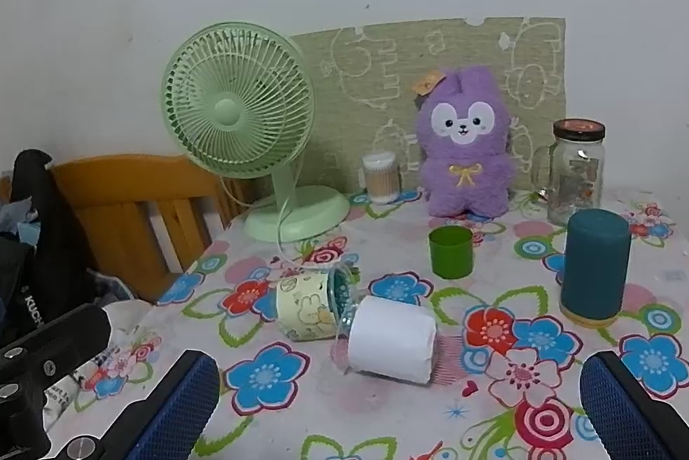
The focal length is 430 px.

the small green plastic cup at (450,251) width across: 5 centimeters.
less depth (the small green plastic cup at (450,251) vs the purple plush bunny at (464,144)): The small green plastic cup.
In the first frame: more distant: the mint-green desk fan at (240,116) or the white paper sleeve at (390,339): The mint-green desk fan.
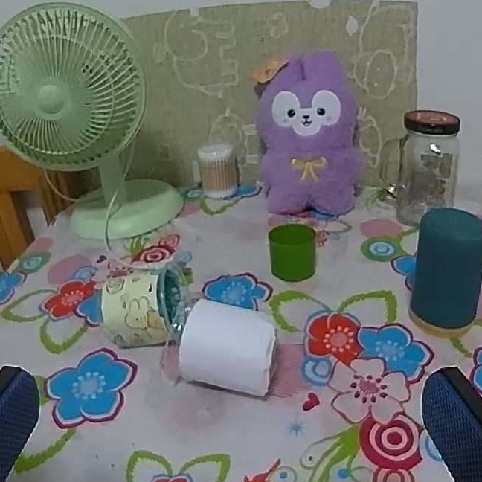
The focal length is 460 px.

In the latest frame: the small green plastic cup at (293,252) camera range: 47 centimeters.
